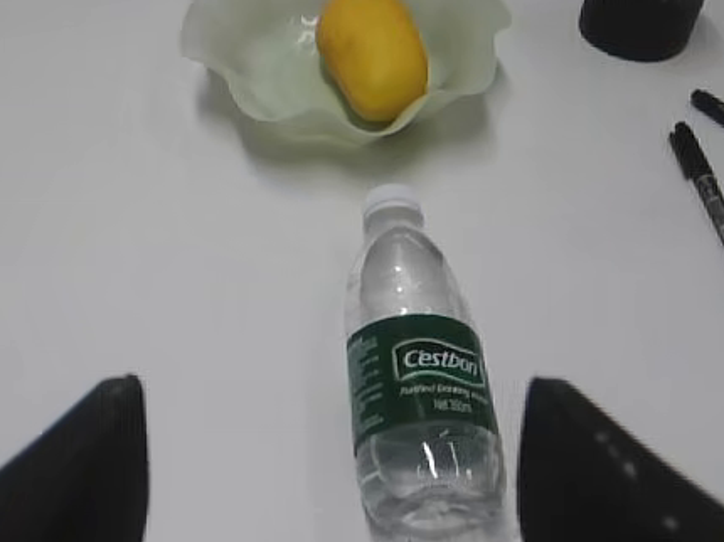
hey which is nearer the gripper tips, the white cap at x=388, y=196 or the bottle at x=425, y=431?
Nearer: the bottle
Is the gripper pointing at the mango at x=369, y=42 tightly enough, meaning within 10 mm?
No.
Estimate depth: the mango at x=369, y=42. [millimeters] No need to be exact.
I'd estimate 512 mm.
